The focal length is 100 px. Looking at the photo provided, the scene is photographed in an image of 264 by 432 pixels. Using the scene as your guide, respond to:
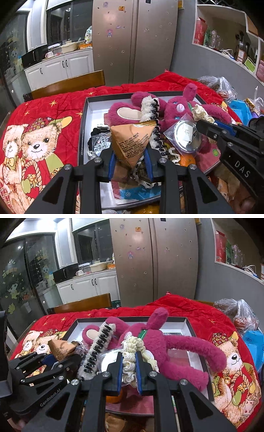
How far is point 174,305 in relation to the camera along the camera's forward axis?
0.331 m

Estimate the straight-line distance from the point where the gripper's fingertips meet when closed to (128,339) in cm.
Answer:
2.2

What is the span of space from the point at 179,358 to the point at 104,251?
205.2cm

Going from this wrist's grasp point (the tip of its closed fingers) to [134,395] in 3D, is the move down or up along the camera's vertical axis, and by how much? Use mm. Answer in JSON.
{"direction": "down", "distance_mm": 73}

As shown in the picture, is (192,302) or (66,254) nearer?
(192,302)

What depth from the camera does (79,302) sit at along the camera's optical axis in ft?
1.707

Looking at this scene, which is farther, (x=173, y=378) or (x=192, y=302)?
(x=192, y=302)

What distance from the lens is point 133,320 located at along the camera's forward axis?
10.00 inches

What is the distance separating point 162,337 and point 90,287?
5.468 ft

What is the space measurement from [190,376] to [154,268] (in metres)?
1.036

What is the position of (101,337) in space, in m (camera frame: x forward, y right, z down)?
(0.184, -0.051, 0.017)

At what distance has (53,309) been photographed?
50.4 cm

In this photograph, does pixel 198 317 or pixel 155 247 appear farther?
pixel 155 247

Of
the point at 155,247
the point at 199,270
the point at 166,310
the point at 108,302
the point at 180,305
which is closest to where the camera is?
the point at 166,310

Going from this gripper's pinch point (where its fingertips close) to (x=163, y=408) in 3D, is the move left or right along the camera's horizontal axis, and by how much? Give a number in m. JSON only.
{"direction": "right", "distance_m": 0.018}

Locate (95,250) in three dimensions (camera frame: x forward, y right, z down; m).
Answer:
(1.452, -0.647, -1.517)

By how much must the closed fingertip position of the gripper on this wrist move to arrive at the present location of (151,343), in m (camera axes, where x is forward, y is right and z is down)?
(0.019, 0.032, -0.013)

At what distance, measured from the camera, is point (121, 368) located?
0.089 m

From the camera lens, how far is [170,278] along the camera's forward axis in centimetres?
91.3

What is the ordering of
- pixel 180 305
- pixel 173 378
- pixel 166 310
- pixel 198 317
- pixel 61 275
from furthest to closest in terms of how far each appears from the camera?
1. pixel 61 275
2. pixel 180 305
3. pixel 198 317
4. pixel 166 310
5. pixel 173 378

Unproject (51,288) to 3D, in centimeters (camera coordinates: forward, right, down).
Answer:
(150.6, -159.7, -81.4)

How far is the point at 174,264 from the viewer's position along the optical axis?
0.806 m

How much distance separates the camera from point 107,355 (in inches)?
6.04

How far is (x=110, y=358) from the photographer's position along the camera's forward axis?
14.7cm

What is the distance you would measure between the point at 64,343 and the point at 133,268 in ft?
3.330

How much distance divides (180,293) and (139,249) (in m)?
0.656

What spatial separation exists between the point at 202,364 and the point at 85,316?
378mm
